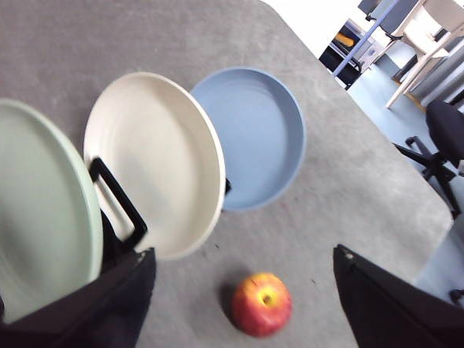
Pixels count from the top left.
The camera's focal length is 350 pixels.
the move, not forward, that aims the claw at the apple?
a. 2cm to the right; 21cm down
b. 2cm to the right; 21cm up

a

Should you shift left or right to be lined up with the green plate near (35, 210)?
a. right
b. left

b

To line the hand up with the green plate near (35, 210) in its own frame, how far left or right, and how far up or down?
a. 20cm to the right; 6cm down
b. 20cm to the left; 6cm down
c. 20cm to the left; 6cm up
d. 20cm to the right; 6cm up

b

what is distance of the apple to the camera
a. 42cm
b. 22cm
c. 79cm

a

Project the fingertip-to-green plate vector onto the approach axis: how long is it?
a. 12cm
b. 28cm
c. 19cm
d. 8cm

c

